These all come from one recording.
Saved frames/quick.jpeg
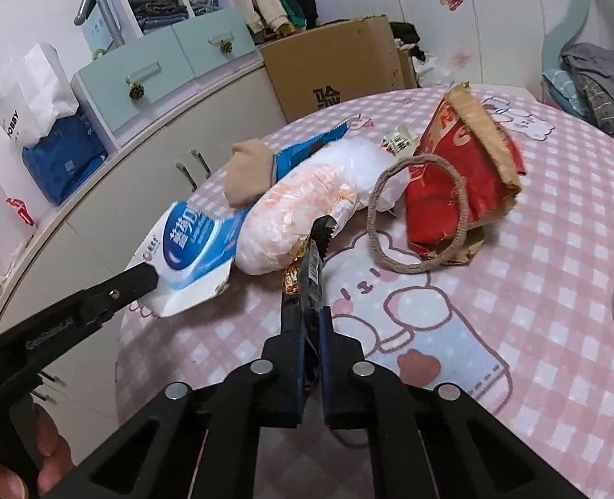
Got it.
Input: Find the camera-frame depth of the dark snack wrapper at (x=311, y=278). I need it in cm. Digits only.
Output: 13.1
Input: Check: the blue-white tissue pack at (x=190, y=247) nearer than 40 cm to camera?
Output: Yep
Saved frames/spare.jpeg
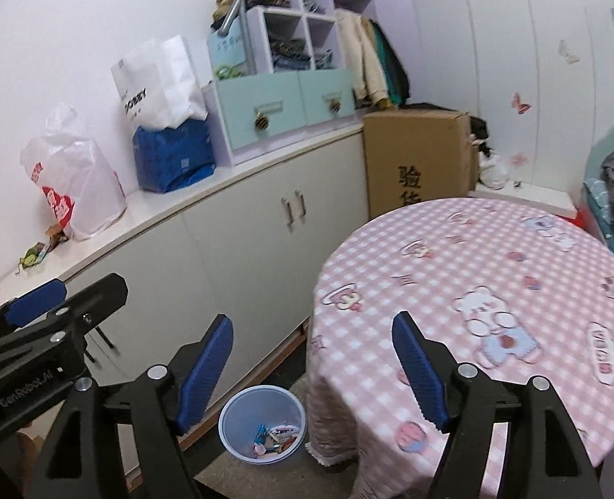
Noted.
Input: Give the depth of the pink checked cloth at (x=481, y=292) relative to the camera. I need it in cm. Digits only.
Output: 30.9
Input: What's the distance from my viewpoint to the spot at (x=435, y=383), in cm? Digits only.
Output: 7.1
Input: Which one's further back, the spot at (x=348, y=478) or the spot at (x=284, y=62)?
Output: spot at (x=284, y=62)
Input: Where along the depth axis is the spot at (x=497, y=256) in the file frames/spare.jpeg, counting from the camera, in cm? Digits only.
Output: 35.9
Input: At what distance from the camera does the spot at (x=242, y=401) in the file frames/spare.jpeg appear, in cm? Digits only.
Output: 72.6
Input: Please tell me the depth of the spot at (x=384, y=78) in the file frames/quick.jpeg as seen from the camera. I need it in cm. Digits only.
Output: 77.9
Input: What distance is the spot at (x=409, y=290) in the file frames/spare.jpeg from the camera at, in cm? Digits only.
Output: 34.6
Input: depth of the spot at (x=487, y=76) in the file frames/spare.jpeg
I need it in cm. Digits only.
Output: 113.1
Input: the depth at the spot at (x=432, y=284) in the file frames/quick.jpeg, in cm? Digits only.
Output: 14.1
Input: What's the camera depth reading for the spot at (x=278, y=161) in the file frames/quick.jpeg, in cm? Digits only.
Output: 23.2
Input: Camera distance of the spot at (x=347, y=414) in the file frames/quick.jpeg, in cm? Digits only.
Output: 6.5
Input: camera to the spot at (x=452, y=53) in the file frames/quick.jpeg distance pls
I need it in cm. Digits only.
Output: 104.5
